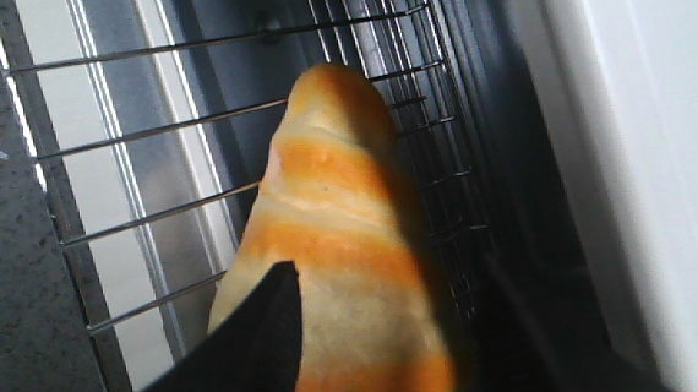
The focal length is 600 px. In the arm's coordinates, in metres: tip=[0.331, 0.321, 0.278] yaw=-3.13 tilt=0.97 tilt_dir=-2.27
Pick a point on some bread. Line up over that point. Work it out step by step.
Bread: at (336, 208)
Going straight down, the gripper lands at: (154, 325)
Offset right in the picture ~ 0.019 m
Offset up in the picture ~ 0.029 m
Picture right, in the arm's axes = (cos(yaw), sin(yaw)) = (cos(-3.13), sin(-3.13)) = (-1.000, -0.012)
Picture up, in the arm's axes = (-sin(yaw), cos(yaw)) = (0.012, -1.000)
Move = offset right * picture right + offset up * picture up = 0.019 * (-1.000, -0.012) + 0.029 * (0.012, -1.000) = (-0.019, -0.029) m
Goal = tip + move = (0.331, 0.321) + (-0.019, -0.029) = (0.312, 0.292) m
Length of the move = sqrt((-0.019)**2 + (-0.029)**2) = 0.035 m
Already lined up (within 0.02 m)? 0.035 >= 0.02, so no
